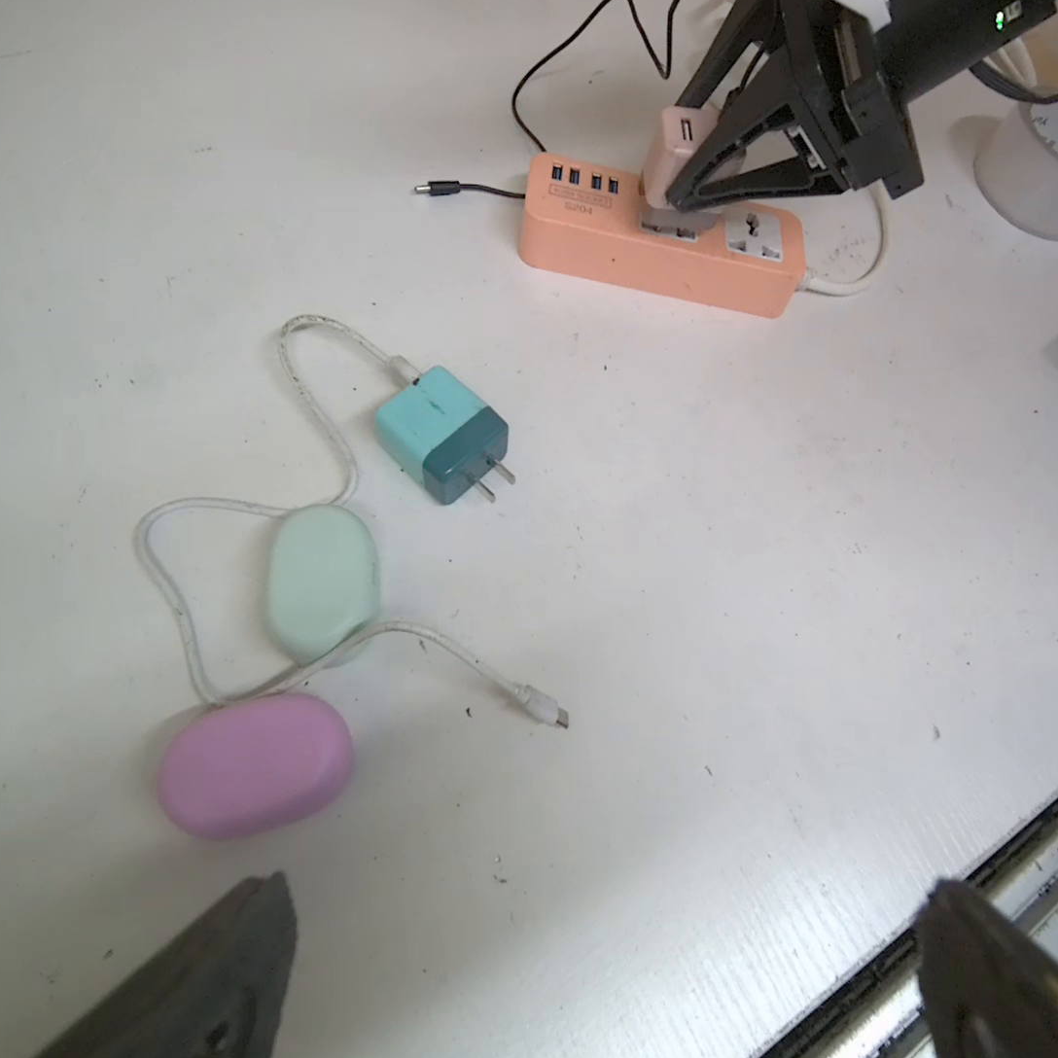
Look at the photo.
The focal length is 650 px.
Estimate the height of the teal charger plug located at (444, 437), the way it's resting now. about 0.027 m
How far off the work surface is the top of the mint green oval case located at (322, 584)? about 0.023 m
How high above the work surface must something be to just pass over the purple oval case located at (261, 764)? about 0.024 m
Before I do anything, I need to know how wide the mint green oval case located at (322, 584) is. about 0.040 m
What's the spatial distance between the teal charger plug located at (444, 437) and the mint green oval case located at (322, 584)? about 0.075 m
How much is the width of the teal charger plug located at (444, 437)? about 0.048 m
